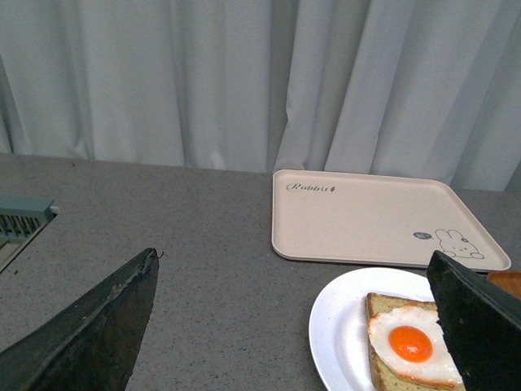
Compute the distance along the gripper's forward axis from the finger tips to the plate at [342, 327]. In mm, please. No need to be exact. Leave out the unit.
176
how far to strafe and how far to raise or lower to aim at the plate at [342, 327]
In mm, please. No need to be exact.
87 to the right / 253 down
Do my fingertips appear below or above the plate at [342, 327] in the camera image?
above
